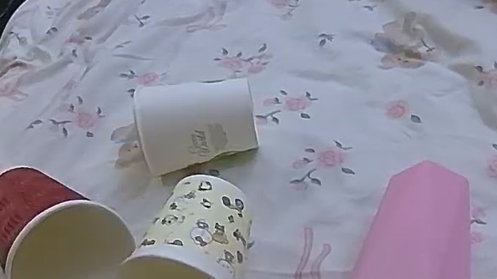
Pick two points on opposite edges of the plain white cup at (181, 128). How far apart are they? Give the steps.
Real span ≈ 8.1 cm
Edges: (138, 133), (254, 120)
Span in pixels = sqrt((254 - 138)^2 + (133 - 120)^2) = 117 px
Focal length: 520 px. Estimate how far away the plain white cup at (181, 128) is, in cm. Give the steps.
Depth = focal length * real span / span in pixels = 520 * 8.1 / 117 = 36.0 cm
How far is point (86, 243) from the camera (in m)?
0.304
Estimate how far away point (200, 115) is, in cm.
35.3
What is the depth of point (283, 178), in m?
0.364
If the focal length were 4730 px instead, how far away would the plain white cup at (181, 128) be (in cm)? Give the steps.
Depth = focal length * real span / span in pixels = 4730 * 8.1 / 117 = 327.5 cm
